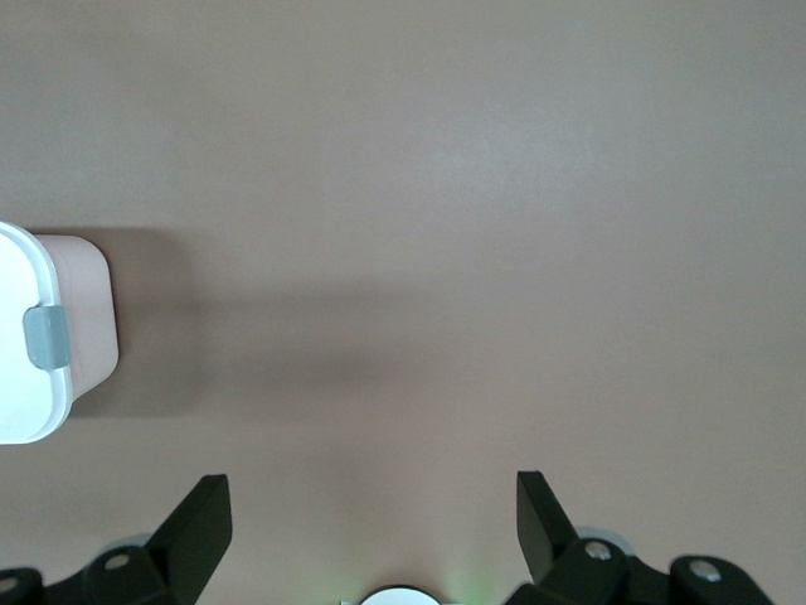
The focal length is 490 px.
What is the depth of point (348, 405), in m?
0.658
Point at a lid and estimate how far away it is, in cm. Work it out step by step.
Pixel: (34, 343)
Endpoints: (35, 238), (35, 440)
Apparent size = 440 - 238 = 202 px
True size ≈ 21.5 cm
Depth = focal length · true size / apparent size = 490 · 21.5 / 202 = 52.2 cm
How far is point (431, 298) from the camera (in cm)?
62.6
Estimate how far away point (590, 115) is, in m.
0.578
